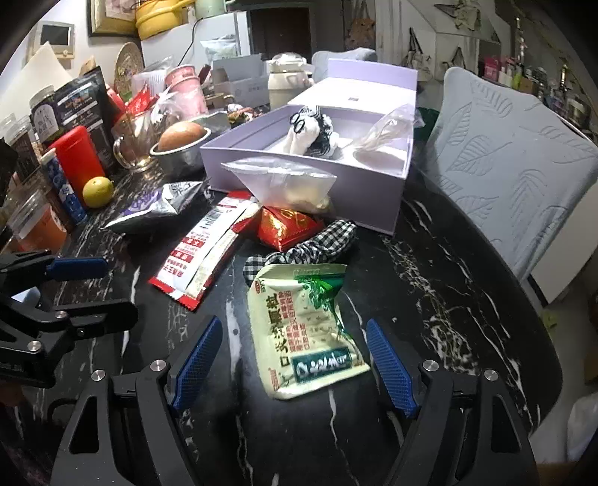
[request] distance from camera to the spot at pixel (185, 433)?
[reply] 9.7 centimetres
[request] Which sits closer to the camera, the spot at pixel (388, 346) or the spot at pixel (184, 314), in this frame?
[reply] the spot at pixel (388, 346)
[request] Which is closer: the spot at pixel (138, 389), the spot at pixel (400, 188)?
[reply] the spot at pixel (138, 389)
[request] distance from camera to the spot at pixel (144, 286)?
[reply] 17.5 centimetres
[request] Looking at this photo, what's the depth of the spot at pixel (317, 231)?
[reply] 17.8 centimetres
